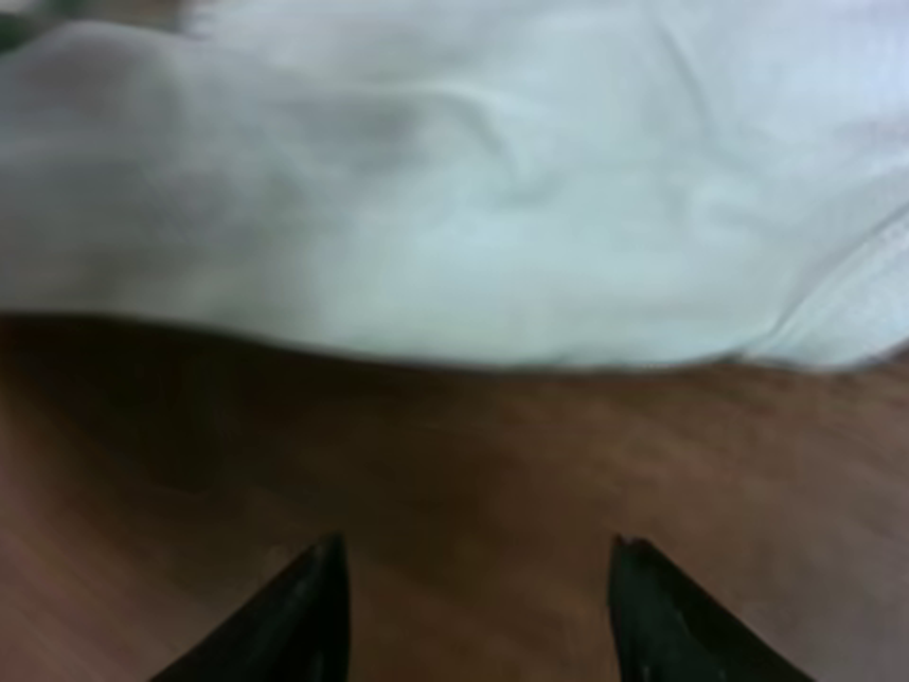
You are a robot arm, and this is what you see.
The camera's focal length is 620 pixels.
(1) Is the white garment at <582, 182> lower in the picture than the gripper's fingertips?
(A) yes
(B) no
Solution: (B) no
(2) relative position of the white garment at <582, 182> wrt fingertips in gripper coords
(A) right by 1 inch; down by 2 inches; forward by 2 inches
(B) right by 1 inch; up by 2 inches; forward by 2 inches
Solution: (B) right by 1 inch; up by 2 inches; forward by 2 inches
